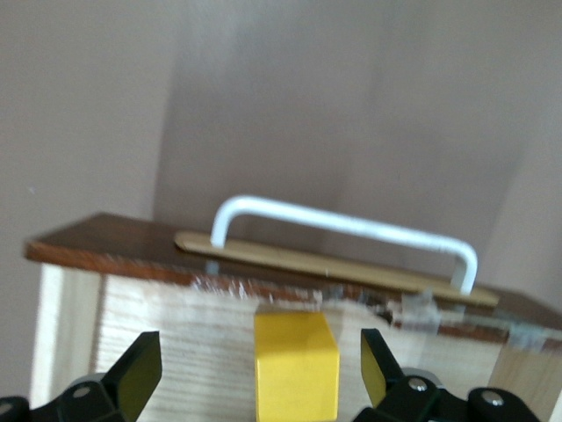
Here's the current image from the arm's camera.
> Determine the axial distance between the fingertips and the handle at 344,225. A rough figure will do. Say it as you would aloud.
Four centimetres.
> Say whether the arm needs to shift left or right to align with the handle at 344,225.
Right.
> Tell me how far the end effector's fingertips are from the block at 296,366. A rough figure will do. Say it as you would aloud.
Five centimetres.
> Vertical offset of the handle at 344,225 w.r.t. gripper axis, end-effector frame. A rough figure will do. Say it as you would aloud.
Five centimetres up.
